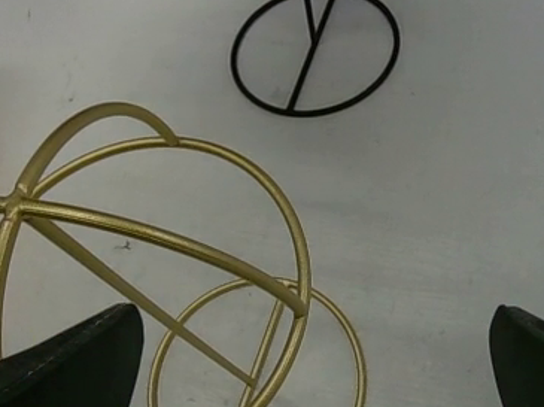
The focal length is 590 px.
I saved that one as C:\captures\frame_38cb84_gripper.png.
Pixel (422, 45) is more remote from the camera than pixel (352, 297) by 9.0 cm.
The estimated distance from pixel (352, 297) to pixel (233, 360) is 9.0 cm.
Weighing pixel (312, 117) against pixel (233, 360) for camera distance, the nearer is pixel (233, 360).
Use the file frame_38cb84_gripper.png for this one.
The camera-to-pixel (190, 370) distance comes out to 39.3 cm.
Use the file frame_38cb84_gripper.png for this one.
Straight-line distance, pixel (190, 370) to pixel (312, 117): 21.5 cm.
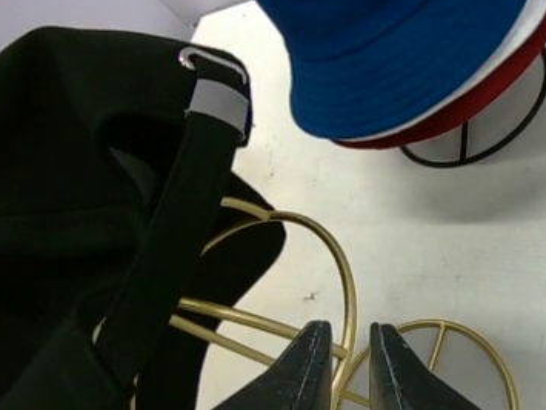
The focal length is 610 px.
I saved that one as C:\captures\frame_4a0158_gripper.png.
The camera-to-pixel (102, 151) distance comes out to 20.7 cm.
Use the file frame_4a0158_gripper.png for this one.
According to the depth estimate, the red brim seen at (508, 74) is 35.3 cm from the camera.
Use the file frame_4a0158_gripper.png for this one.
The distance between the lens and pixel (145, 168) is 21.3 cm.
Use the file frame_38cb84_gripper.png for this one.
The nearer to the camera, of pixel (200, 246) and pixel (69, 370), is pixel (69, 370).
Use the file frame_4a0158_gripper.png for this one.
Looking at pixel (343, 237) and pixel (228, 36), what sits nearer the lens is pixel (343, 237).
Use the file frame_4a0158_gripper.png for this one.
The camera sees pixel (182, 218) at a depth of 18.6 cm.
